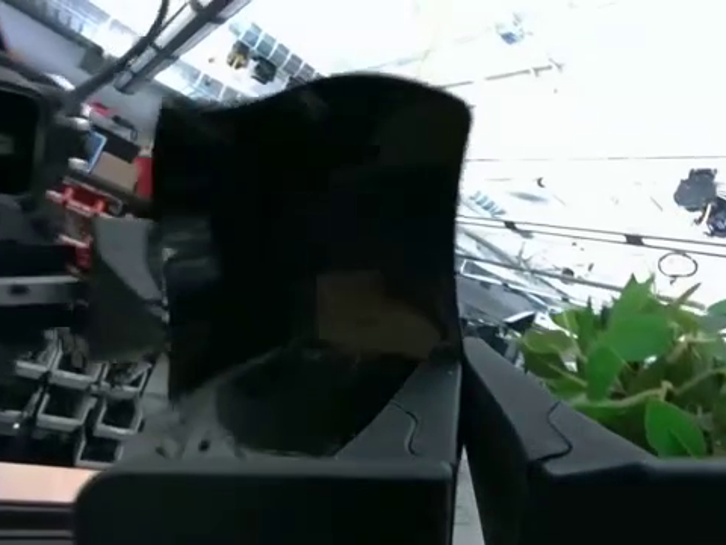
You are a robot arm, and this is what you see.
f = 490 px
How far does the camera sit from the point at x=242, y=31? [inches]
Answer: around 180.7 inches
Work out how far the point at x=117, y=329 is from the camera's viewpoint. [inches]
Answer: around 6.9 inches
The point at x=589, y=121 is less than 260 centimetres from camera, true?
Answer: no
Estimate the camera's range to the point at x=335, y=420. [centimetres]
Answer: around 12.4 centimetres
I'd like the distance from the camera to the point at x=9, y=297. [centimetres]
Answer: around 19.4 centimetres
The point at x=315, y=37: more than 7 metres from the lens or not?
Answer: no
